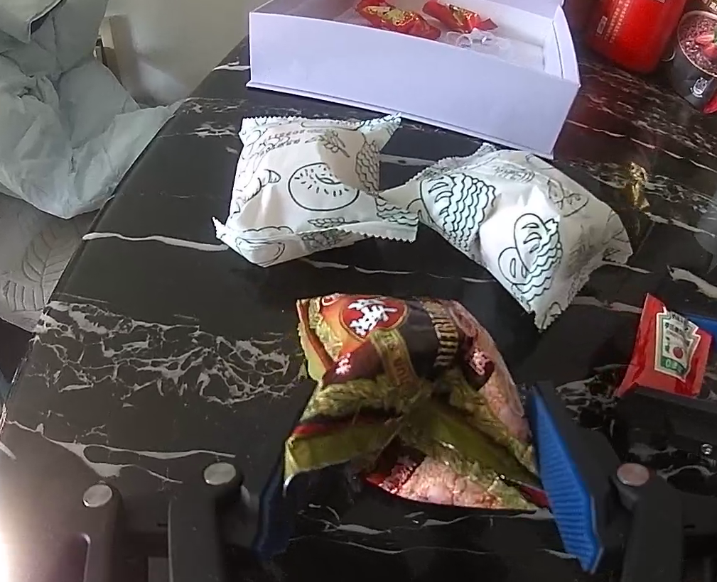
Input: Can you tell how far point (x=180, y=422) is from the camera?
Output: Roughly 6.1 inches.
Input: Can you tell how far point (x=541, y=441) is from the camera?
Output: Roughly 3.5 inches.
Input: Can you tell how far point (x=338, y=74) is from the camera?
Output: Roughly 10.4 inches.
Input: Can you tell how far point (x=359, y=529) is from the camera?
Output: Roughly 5.3 inches.
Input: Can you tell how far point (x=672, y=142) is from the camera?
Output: Roughly 12.0 inches.
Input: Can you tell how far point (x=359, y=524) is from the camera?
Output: Roughly 5.4 inches.
